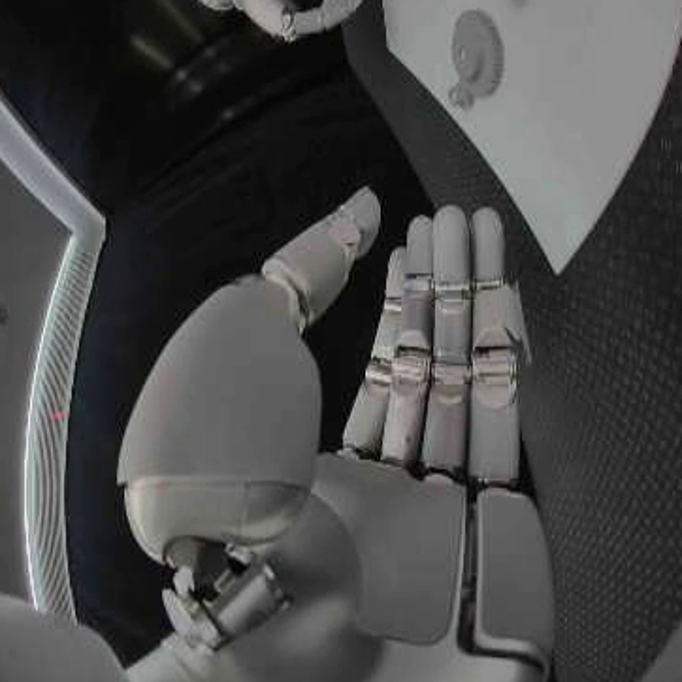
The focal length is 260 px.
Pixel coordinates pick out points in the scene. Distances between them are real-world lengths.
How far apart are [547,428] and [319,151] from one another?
1.086m

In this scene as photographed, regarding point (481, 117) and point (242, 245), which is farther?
point (242, 245)

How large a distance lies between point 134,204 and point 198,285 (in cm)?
98.1

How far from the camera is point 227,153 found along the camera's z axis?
3.632ft

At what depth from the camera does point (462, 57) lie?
13.9 centimetres

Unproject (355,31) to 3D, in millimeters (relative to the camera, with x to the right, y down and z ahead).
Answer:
(39, -542, 391)

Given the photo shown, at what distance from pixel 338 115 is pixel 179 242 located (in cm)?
90.1

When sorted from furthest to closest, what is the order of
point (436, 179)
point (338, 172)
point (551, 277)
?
point (338, 172), point (436, 179), point (551, 277)

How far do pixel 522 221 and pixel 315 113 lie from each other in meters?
1.197

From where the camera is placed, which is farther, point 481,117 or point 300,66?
point 300,66

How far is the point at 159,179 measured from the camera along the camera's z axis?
1.210 meters

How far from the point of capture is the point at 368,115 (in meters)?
0.959

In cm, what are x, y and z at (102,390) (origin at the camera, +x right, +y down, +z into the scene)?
(-120.5, 23.8, 94.9)

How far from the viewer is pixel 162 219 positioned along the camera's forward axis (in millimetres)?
1116

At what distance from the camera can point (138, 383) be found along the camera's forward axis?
2.958 feet

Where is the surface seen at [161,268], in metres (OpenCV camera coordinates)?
(-0.873, -0.266, 1.025)

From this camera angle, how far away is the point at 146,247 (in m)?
1.097

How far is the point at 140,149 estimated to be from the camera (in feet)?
3.221

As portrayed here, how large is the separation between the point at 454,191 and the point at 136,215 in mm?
1763

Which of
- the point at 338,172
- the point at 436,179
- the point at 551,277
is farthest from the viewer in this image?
the point at 338,172

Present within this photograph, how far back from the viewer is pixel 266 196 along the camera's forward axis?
38.01 inches

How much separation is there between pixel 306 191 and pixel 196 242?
0.537 meters
